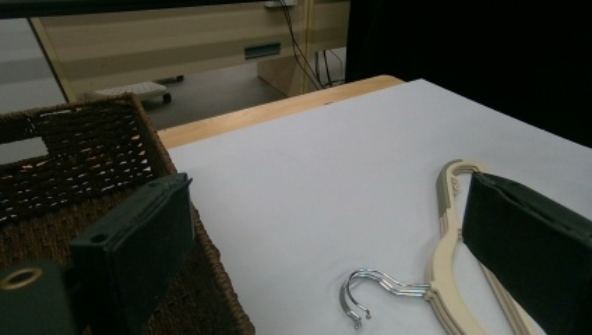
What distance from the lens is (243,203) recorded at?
36.7 cm

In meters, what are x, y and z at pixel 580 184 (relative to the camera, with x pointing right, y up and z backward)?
(0.393, -0.024, -0.416)

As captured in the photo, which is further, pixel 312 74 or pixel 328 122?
pixel 312 74

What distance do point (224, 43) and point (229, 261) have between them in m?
1.383

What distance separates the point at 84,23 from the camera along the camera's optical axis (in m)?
1.133

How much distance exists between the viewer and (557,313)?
6.5 cm

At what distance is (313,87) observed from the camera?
6.385ft

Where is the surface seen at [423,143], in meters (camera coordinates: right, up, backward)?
(0.206, 0.040, -0.489)

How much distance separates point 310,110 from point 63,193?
0.390m

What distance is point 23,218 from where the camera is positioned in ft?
1.064

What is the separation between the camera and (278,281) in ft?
0.939

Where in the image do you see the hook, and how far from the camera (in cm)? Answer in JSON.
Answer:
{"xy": [387, 285], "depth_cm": 28.6}

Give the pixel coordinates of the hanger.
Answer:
(447,257)

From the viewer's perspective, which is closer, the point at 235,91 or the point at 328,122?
the point at 328,122

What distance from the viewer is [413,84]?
68.2cm

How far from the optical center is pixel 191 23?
1.336 m

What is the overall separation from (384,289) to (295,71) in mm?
1728

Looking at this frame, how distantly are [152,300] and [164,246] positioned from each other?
0.013 metres

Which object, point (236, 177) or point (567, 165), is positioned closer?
point (236, 177)
